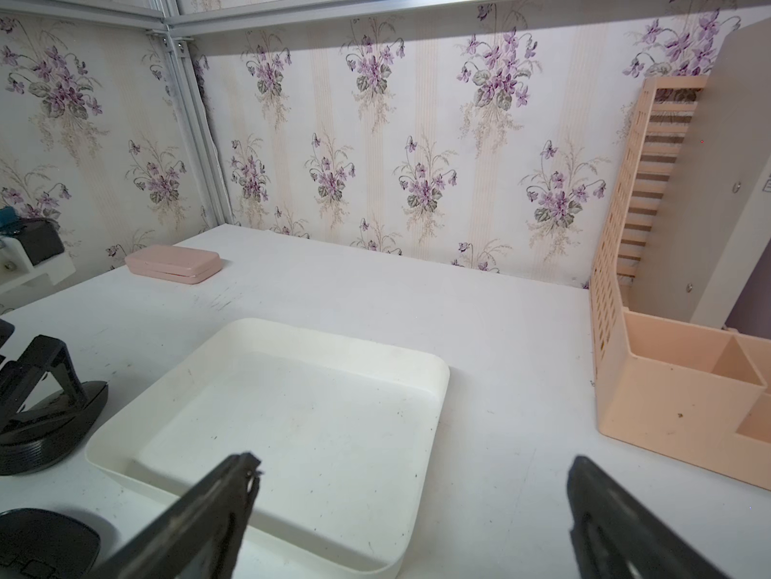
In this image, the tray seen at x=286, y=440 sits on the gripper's left.
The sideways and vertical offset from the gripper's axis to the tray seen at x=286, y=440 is 10.9 cm to the left and 16.6 cm down.
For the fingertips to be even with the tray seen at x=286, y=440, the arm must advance 14.8 cm.
